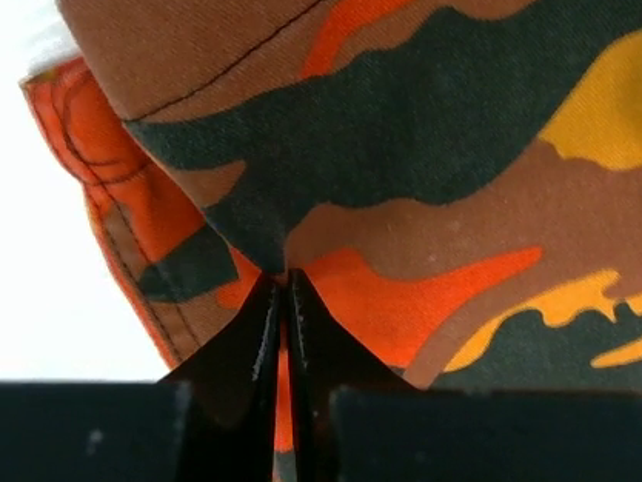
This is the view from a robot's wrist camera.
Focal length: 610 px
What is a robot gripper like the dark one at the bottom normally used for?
It is used to grasp and hold objects.
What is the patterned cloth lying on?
A white surface
Quick one: depth of the point seen at <493, 103>? Reply in plain English.
From the viewpoint of this photo, the point seen at <493, 103> is 0.129 metres away.
Which is closer to where the photo was taken from, the spot at <160, 174> or the spot at <441, 445>? Reply in plain English.
The nearer to the camera, of the spot at <160, 174> and the spot at <441, 445>, is the spot at <441, 445>.
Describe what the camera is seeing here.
A piece of fabric with a camouflage pattern in brown, orange, yellow and dark green fills most of the view, with stitched seams and a fold on the left side. It lies on a plain white surface. Two dark gripper fingers reach in from the bottom, with their tips close together over the cloth.
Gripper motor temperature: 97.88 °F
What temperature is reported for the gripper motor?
97.88 °F
depth check: the spot at <274, 261> beyond the spot at <134, 57>? (yes/no)
Yes.
